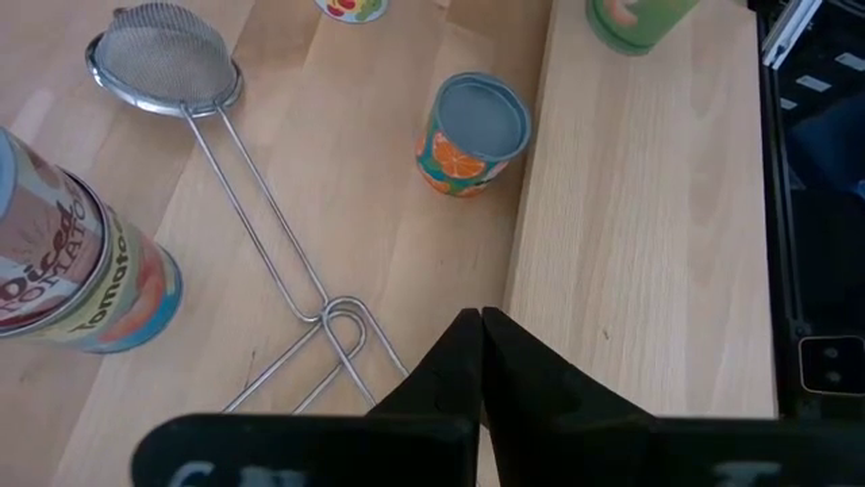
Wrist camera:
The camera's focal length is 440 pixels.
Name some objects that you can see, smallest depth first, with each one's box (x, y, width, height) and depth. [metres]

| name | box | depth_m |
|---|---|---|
| tomato soup can | [0, 129, 104, 200] | 0.135 |
| tomato soup can | [0, 173, 182, 180] | 0.195 |
| metal mesh strainer | [86, 3, 322, 408] | 0.254 |
| tomato soup can | [416, 73, 115, 125] | 0.276 |
| wooden board | [505, 0, 271, 417] | 0.294 |
| wooden board | [0, 0, 550, 487] | 0.312 |
| black plastic crate | [778, 0, 87, 124] | 0.557 |

